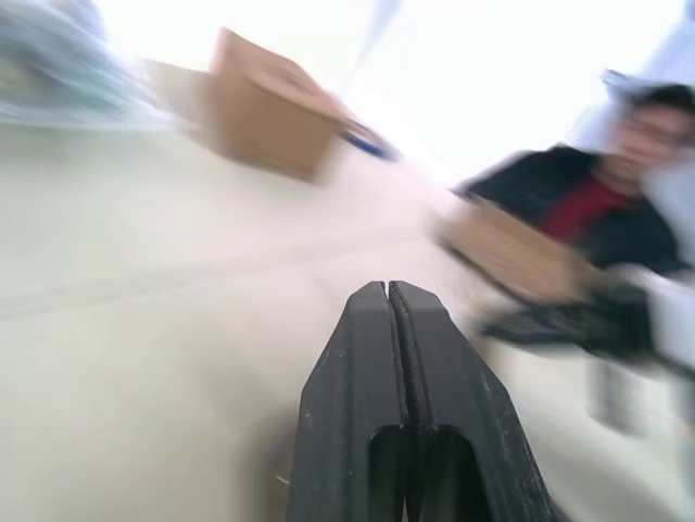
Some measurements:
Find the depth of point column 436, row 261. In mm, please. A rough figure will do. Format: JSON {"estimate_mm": 506}
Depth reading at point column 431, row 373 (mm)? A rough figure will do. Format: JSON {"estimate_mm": 64}
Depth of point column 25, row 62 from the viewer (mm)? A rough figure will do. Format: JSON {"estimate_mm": 286}
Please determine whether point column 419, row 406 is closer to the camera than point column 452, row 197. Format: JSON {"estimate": true}
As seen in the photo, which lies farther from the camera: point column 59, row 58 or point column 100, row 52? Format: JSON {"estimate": "point column 100, row 52"}
